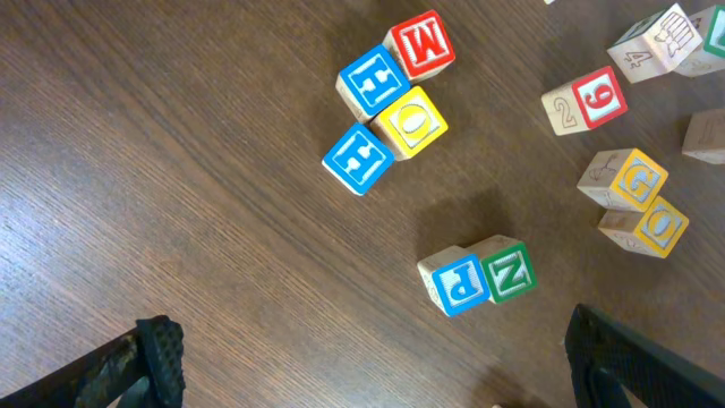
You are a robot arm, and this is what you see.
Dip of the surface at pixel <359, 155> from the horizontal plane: 1 deg
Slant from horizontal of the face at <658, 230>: 1 deg
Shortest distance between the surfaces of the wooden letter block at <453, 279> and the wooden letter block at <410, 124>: 6.2cm
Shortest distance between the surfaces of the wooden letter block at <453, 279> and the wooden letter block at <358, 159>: 5.9cm
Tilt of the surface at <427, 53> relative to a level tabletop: 0 deg
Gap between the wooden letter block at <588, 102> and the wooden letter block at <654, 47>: 2.9cm
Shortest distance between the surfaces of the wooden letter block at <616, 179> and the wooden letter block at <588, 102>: 2.2cm
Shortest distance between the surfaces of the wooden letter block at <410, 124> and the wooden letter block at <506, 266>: 6.9cm
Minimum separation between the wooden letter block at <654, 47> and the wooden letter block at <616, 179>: 5.2cm
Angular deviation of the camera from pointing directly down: 8 deg
